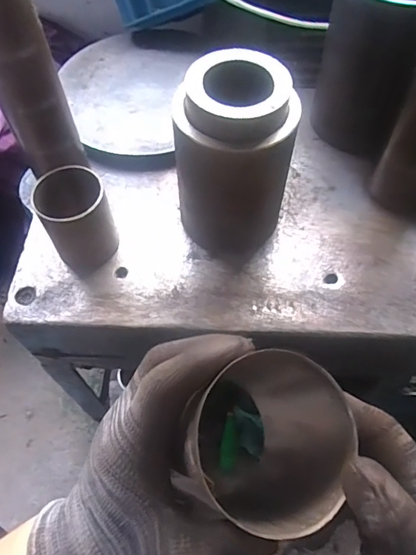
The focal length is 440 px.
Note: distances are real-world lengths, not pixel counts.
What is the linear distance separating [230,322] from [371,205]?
0.226 m

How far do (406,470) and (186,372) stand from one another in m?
0.134

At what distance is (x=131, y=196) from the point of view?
0.537 meters

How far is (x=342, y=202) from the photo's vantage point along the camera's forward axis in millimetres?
523

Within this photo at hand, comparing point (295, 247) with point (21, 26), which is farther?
point (295, 247)

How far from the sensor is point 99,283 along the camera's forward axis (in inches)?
18.71

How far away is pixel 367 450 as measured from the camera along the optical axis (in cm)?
25.6

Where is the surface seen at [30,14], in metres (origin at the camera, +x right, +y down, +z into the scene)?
(-0.147, -0.217, 0.365)

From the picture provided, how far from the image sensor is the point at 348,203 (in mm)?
521

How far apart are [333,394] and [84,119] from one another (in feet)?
1.578

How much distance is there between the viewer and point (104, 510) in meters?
0.239

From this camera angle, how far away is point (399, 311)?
44.8 cm

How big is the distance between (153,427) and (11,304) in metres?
0.292

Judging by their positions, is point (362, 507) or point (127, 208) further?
point (127, 208)

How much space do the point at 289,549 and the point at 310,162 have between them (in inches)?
24.37

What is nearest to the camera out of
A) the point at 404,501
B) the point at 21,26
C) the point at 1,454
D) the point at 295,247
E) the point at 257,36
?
the point at 404,501

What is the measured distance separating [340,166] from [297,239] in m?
0.128

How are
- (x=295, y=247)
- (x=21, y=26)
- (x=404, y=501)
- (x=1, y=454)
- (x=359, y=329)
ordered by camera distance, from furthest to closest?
(x=1, y=454) → (x=295, y=247) → (x=359, y=329) → (x=21, y=26) → (x=404, y=501)

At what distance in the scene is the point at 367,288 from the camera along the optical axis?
18.26 inches

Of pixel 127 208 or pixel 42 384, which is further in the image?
pixel 42 384

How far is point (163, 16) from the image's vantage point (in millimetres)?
633

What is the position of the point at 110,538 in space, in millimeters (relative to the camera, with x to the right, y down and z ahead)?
(-52, 139, 236)

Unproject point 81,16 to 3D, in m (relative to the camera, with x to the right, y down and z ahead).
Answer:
(-0.272, -0.558, 0.948)
